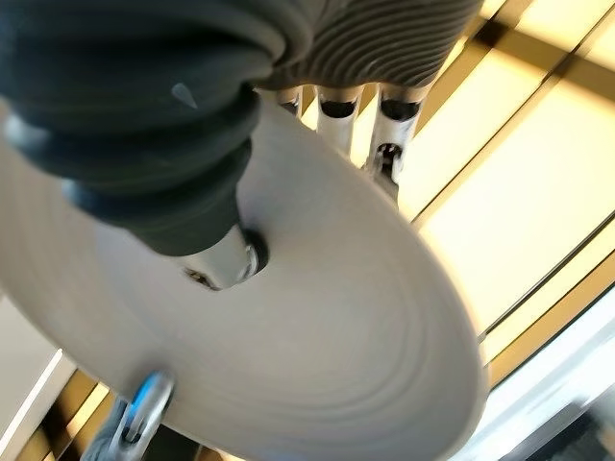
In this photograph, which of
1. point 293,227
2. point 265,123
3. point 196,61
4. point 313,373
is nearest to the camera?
point 196,61

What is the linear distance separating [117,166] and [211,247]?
1.35 inches

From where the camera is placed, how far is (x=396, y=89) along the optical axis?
0.349 ft

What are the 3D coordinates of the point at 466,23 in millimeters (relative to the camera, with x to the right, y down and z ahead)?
(43, -55, 75)

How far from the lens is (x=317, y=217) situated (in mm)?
96

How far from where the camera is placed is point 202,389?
196 millimetres

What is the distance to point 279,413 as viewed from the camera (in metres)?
0.18

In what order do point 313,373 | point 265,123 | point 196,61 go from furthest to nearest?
point 313,373 → point 265,123 → point 196,61

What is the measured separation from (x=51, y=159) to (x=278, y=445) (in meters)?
0.20

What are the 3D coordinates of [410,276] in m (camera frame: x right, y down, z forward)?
(0.036, 0.010, 0.093)

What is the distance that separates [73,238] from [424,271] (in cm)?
16.2

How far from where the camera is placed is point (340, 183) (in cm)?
8.0

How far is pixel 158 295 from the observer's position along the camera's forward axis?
16.8 cm

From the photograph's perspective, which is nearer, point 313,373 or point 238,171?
point 238,171

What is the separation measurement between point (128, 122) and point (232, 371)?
0.549 ft

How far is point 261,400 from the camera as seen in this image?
0.18 meters

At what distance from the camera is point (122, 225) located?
0.06 meters

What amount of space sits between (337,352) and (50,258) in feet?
0.50

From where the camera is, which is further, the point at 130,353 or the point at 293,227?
the point at 130,353

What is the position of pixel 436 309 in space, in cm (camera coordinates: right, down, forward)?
(4.6, 2.1, 9.8)

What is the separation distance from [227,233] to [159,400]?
6.57 inches

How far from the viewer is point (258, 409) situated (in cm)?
18.6

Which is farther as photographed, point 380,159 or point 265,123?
point 380,159
